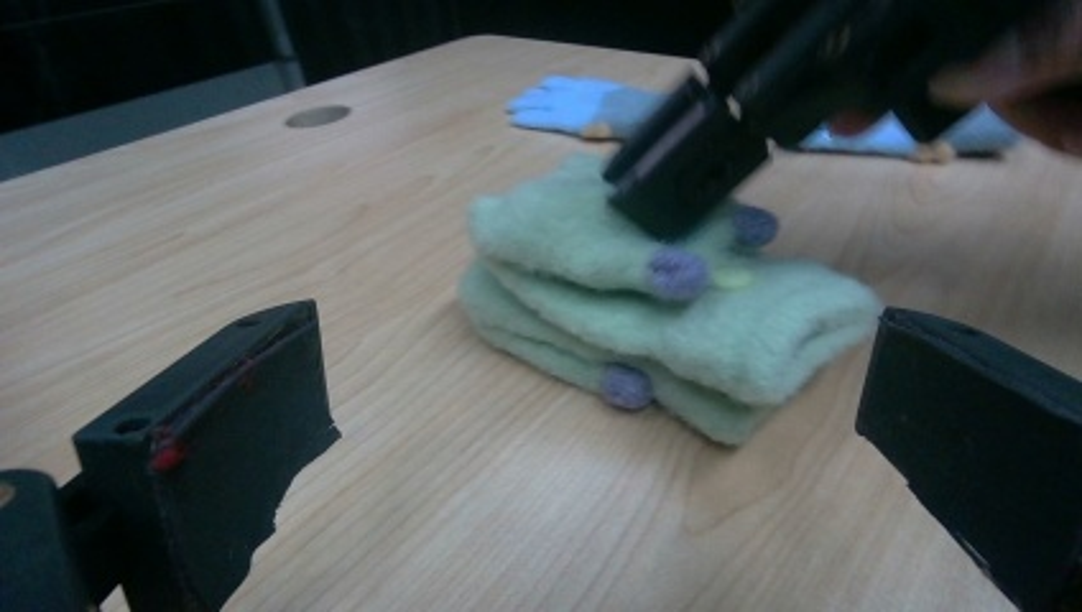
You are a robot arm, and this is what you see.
(1) Using the camera axes x forward, y right, z down, what are the x, y, z coordinates of the purple pom-pom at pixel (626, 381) in cm?
Solution: [16.2, 2.5, 2.2]
